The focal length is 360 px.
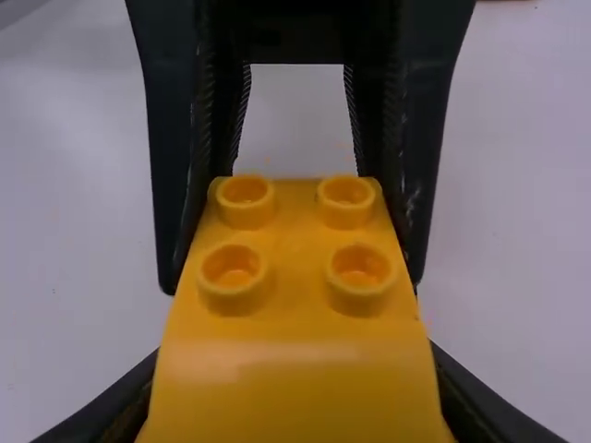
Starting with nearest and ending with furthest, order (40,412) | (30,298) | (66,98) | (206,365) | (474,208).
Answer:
(206,365)
(40,412)
(30,298)
(474,208)
(66,98)

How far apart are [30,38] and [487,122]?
351 millimetres

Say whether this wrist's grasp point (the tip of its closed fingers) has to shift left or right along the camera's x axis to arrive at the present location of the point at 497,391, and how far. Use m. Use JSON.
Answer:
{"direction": "right", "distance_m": 0.053}

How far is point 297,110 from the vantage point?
20.6cm

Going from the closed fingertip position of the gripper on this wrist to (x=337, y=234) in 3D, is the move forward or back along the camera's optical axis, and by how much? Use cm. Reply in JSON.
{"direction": "back", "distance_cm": 3.3}

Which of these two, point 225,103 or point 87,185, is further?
point 87,185

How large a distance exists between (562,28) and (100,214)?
1.224 feet

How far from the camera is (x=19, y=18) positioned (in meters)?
0.324

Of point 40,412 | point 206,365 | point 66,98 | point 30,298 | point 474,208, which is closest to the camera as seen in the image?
point 206,365

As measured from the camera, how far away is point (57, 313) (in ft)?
0.376

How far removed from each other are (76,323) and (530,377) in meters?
0.134

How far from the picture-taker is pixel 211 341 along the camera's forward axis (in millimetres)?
47

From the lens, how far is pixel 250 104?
21.1cm

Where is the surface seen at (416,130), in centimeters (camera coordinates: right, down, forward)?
(2.0, -1.6, 6.0)

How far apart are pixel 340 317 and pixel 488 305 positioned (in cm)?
8.6

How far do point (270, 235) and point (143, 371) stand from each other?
0.039 m

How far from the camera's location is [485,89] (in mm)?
222

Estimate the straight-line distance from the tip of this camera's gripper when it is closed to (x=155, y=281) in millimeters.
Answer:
58

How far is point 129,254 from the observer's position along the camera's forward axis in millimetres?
132

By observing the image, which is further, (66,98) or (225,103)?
(66,98)

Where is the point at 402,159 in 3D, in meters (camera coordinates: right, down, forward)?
(0.018, -0.011, 0.060)

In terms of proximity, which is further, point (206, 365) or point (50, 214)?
point (50, 214)

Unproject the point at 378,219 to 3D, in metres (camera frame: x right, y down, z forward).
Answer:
(0.014, -0.001, 0.064)

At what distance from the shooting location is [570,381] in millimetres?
98

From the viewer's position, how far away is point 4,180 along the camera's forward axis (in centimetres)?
16.3

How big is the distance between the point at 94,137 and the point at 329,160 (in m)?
0.123

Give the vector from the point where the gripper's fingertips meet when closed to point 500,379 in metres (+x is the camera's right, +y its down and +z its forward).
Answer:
(0.055, 0.007, 0.003)
